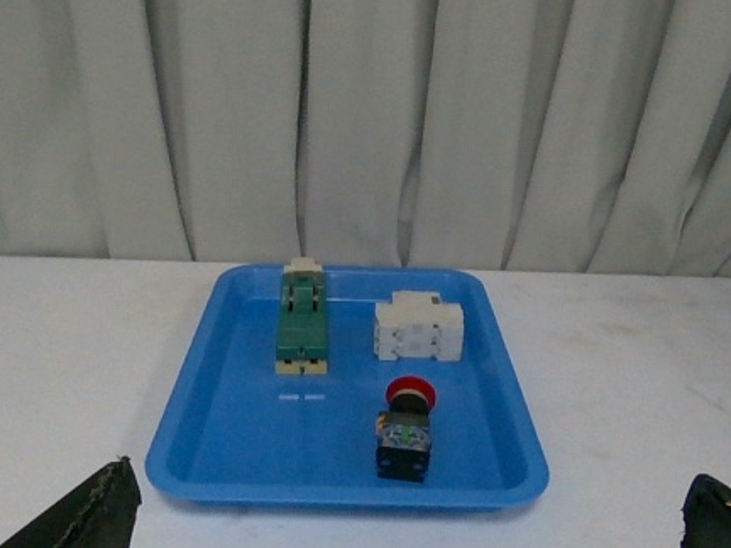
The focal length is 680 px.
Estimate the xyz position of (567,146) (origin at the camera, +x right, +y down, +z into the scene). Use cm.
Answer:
(20.2, -12.7, 69.5)

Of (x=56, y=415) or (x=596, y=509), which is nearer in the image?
(x=596, y=509)

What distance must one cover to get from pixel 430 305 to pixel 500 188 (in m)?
0.176

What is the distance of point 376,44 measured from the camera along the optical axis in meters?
0.638

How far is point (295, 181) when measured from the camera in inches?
28.07

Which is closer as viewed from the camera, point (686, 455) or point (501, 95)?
point (686, 455)

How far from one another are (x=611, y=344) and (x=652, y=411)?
10.1cm

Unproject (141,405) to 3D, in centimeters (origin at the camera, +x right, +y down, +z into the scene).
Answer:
(-18.1, 10.6, 53.3)

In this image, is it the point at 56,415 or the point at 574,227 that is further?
the point at 574,227

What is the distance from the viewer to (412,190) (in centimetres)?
72.8

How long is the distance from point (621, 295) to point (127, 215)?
542 millimetres

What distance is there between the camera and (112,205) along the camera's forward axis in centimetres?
72.1

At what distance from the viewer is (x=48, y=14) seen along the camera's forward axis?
25.44 inches

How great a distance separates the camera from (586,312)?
70.2cm

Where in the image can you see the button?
[406, 427]

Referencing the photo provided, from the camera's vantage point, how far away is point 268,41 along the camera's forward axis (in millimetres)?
637

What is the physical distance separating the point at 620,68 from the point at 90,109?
51.4 centimetres

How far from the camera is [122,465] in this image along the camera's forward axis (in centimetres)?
9.4
